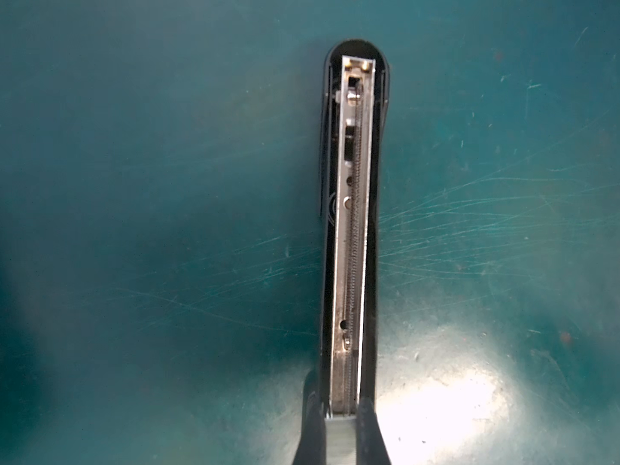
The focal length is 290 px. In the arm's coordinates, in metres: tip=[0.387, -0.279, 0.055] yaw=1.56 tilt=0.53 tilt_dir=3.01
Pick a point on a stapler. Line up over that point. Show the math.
Stapler: at (351, 233)
Going straight down, the gripper lands at: (330, 376)
Gap right in the picture ~ 0.008 m
Gap up in the picture ~ 0.055 m
Picture right, in the arm's axes = (cos(yaw), sin(yaw)) = (cos(1.56), sin(1.56)) = (0.011, 1.000)
Picture up, in the arm's axes = (-sin(yaw), cos(yaw)) = (-1.000, 0.011)
Move = gap right * picture right + gap up * picture up = 0.008 * (0.011, 1.000) + 0.055 * (-1.000, 0.011) = (-0.055, 0.009) m
Target = tip + move = (0.387, -0.279) + (-0.055, 0.009) = (0.332, -0.270) m
Length of the move = sqrt((-0.055)**2 + 0.009**2) = 0.056 m
Lined up before the move (within 0.02 m)? 0.056 >= 0.02, so no
